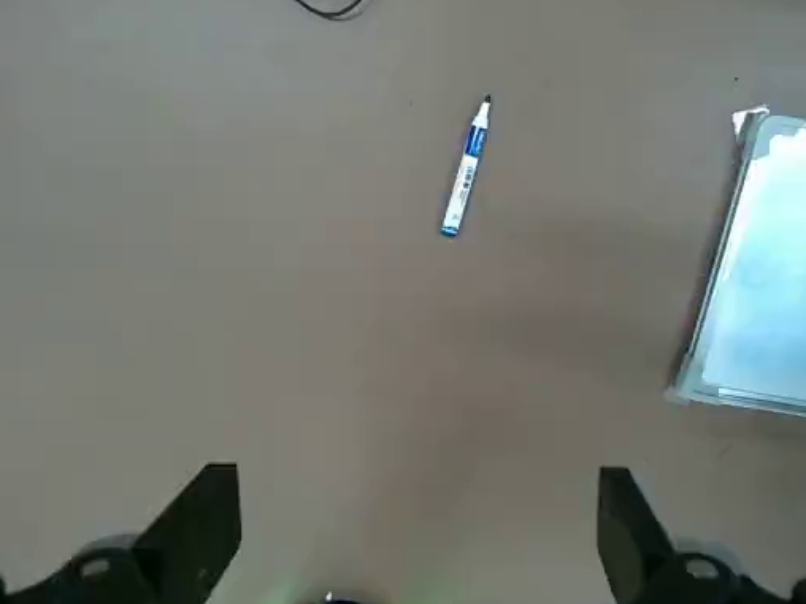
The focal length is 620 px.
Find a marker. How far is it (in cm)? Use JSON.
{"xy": [478, 129], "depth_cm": 57.7}
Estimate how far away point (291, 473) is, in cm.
65.7
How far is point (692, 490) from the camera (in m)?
0.681
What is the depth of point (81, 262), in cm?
59.8
